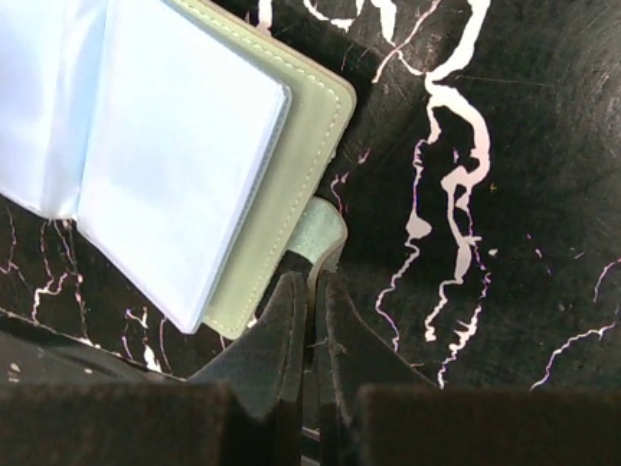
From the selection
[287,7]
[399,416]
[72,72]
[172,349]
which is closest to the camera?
[399,416]

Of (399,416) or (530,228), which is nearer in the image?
(399,416)

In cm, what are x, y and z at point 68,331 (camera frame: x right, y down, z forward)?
(-10.6, 4.3, 25.0)

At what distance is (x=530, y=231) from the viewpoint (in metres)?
0.148

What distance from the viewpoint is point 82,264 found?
0.735ft

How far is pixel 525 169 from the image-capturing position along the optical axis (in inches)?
5.55

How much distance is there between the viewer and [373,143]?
15.3 cm

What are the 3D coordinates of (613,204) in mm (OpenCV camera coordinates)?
(75, -7, 137)

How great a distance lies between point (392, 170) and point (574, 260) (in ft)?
0.175

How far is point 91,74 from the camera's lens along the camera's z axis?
0.538 feet

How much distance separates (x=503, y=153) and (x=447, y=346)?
67mm

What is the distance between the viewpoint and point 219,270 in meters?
0.169

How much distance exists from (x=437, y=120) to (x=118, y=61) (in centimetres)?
9.0

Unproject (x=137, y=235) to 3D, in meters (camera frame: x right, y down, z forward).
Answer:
(-0.055, 0.001, 0.182)

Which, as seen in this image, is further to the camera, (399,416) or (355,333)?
(355,333)

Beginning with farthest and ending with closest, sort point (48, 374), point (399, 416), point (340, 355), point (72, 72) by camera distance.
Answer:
1. point (48, 374)
2. point (72, 72)
3. point (340, 355)
4. point (399, 416)

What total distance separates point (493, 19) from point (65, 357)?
0.239 m

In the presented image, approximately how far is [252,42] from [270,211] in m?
0.045

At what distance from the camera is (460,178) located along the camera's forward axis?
148 millimetres

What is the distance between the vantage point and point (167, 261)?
0.178 metres

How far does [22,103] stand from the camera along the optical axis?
0.577ft

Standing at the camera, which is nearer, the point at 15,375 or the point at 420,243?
the point at 420,243
